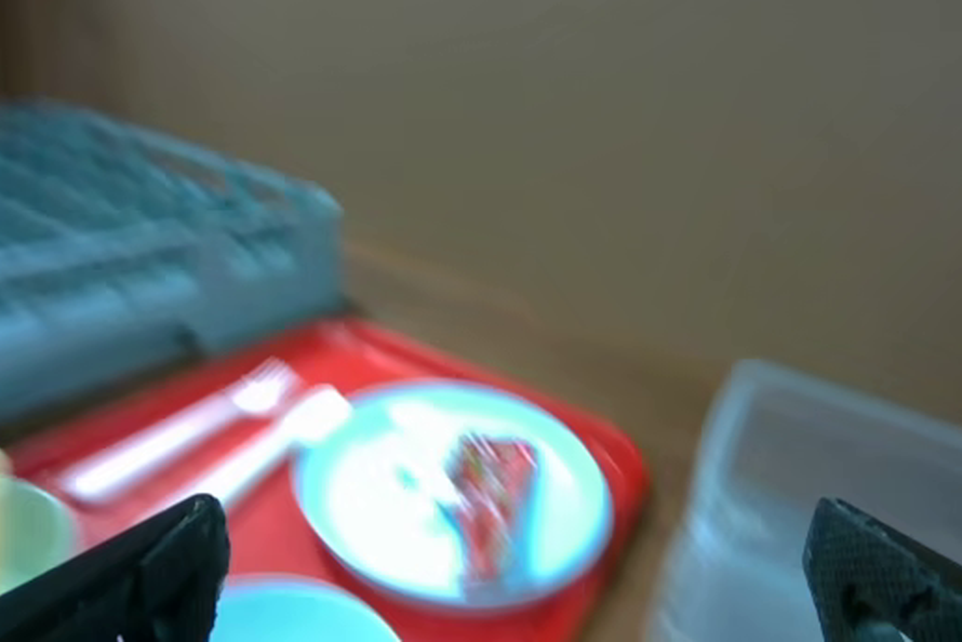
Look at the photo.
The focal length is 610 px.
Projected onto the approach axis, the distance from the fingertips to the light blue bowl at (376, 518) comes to 18.6 cm.
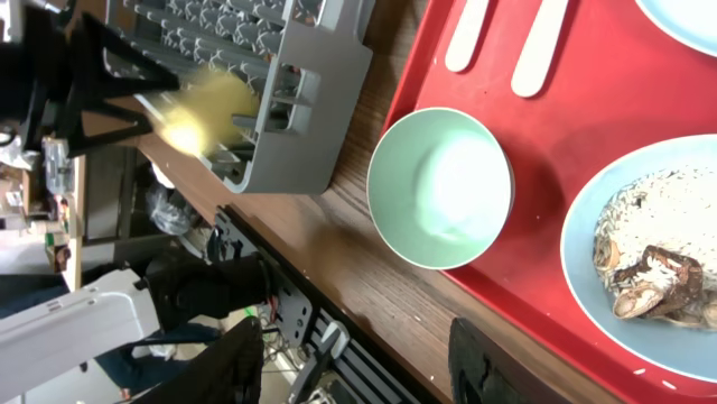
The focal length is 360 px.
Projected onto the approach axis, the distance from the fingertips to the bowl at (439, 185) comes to 21.8 cm.
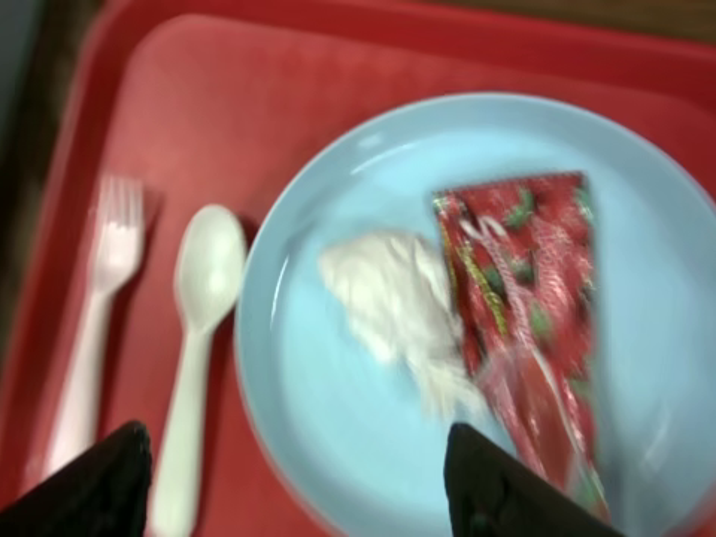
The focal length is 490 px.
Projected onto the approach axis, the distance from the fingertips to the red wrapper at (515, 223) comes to 11.3 cm.
